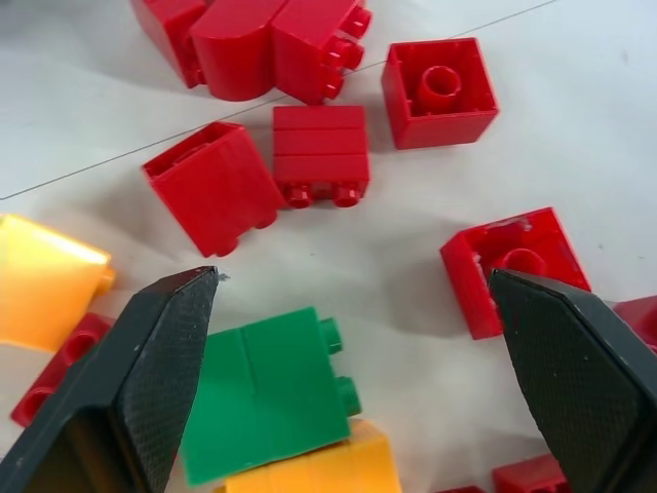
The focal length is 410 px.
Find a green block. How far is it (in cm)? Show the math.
Position in the image: (269, 395)
Edge pixels: (240, 327), (278, 459)
Size in pixels = sqrt((278 - 240)**2 + (459 - 327)**2) = 137 px
Physical size ~ 3.4 cm
Depth = focal length * physical size / size in pixels = 410 * 3.4 / 137 = 10.2 cm
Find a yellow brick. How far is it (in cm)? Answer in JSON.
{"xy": [313, 475], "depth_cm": 9.8}
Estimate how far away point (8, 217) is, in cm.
11.7
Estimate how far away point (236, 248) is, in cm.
13.5
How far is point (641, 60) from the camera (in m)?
0.164
